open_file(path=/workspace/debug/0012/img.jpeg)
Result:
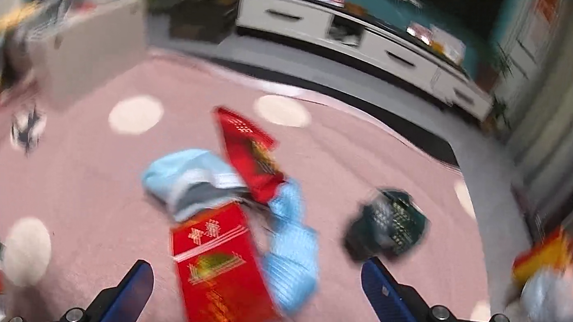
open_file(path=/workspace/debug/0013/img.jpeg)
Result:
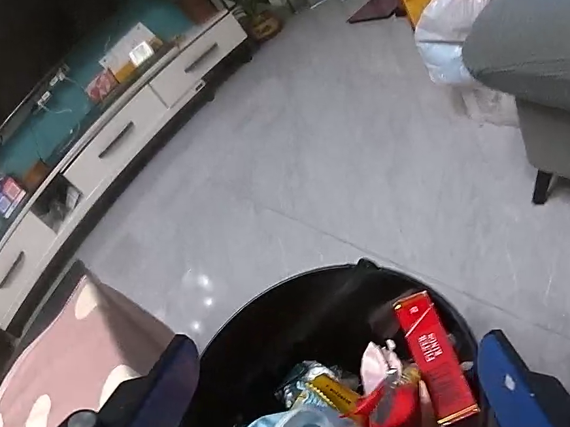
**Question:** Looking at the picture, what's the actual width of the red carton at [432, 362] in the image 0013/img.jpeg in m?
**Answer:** 0.024

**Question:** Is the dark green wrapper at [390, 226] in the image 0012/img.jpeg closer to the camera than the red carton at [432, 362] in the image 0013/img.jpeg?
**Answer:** yes

